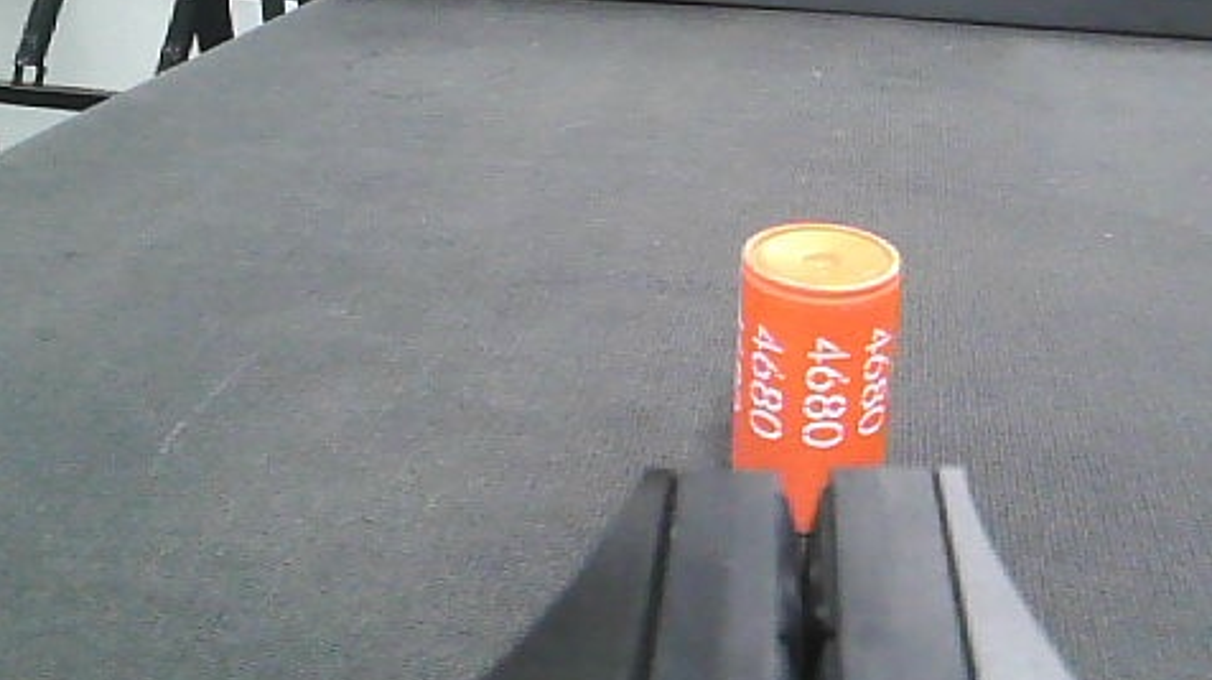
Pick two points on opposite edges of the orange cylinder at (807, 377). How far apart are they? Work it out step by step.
True size ≈ 4.4 cm
Edges: (737, 373), (890, 382)
Size in the image = √((890 − 737)² + (382 − 373)²) = 153 px
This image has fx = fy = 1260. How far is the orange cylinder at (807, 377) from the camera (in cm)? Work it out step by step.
Depth = focal length × true size / size in the image = 1260 × 4.4 / 153 = 36.2 cm
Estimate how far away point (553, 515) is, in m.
0.368
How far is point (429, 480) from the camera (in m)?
0.383
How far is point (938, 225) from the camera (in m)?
0.589
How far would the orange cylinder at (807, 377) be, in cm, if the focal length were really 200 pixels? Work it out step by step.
Depth = focal length × true size / size in the image = 200 × 4.4 / 153 = 5.8 cm
